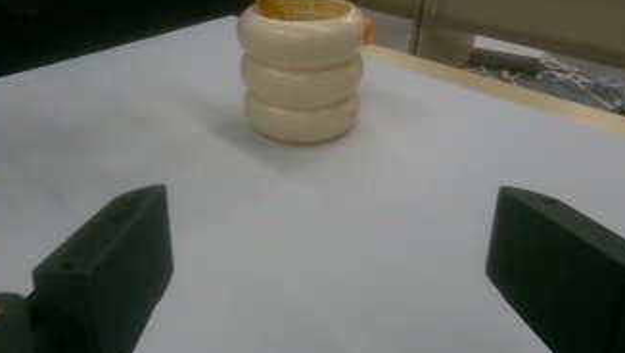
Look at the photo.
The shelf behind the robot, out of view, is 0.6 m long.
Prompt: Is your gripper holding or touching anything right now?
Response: No, the gripper is open and there is nothing between its fingers.

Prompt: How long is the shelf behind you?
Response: 0.6 m

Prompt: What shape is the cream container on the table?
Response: Round, like three stacked rings

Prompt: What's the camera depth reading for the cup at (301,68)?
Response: Approx. 12.1 inches.

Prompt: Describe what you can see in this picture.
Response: A glossy cream ribbed container with something yellow inside stands on a white tabletop, beyond the two dark fingers of an open gripper.

